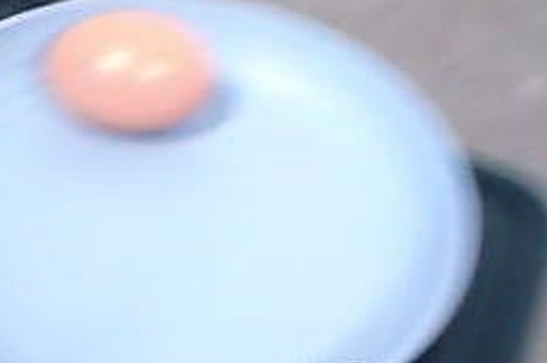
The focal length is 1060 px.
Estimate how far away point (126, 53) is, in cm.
36.8
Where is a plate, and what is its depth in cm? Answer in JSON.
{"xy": [102, 286], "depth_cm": 34.3}
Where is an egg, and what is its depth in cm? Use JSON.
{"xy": [128, 69], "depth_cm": 36.8}
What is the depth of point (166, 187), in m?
0.377
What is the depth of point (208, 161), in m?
0.389
